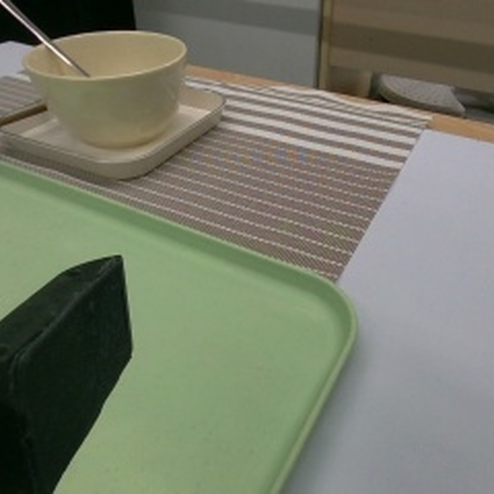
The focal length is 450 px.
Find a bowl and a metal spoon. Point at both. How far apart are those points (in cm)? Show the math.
Bowl: at (114, 108), depth: about 31.7 cm
Metal spoon: at (60, 54), depth: about 35.7 cm
Gap in the image plane: about 8.1 cm
Depth gap = 35.7 - 31.7 = 4.0 cm
Distance = sqrt(gap in the image plane^2 + depth gap^2) = sqrt(8.1^2 + 4.0^2) = 9.0 cm
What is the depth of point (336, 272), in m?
0.26
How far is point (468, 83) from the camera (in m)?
1.32
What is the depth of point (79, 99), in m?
0.31
